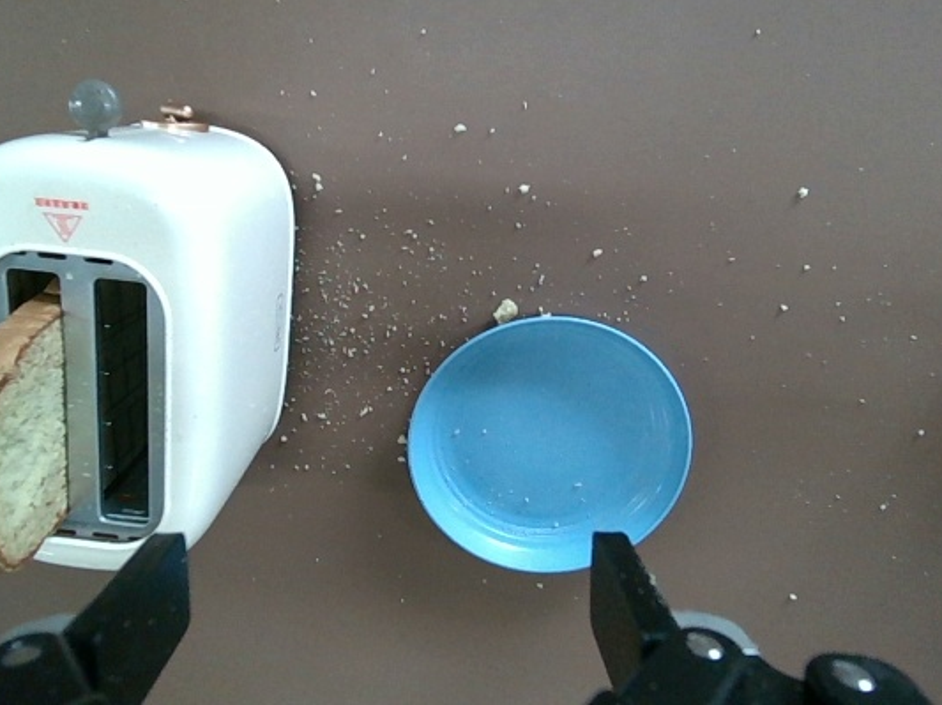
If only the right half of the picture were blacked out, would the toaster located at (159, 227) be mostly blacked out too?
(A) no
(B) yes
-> A
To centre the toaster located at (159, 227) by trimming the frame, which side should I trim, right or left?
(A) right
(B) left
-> A
